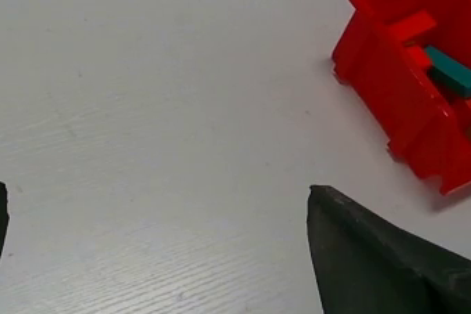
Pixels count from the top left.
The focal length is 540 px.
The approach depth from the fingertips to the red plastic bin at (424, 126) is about 20 cm.
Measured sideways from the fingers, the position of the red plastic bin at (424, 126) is 20 cm right.
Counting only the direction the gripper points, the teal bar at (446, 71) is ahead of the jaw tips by 28 cm.
